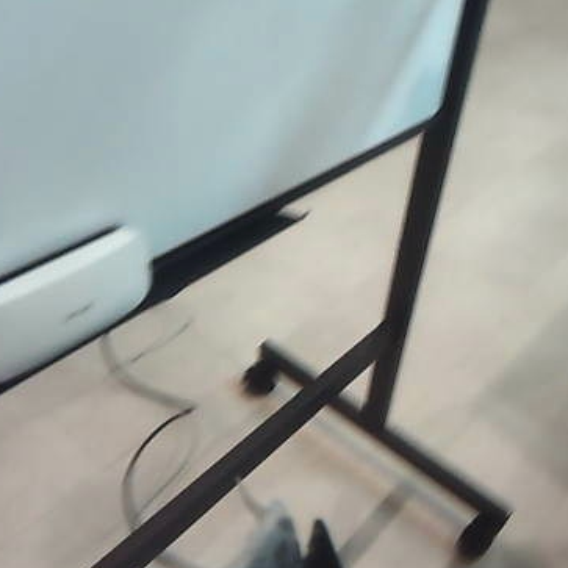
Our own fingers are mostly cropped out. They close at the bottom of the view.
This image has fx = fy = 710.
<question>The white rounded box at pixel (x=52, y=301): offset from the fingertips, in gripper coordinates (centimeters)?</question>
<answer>19.3 cm left, 16.1 cm down and 31.6 cm forward</answer>
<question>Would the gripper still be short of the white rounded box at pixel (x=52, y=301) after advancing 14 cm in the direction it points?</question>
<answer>yep</answer>
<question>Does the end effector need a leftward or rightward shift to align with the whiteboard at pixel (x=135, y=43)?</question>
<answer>left</answer>
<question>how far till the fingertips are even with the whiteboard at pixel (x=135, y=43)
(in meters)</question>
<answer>~0.392 m</answer>
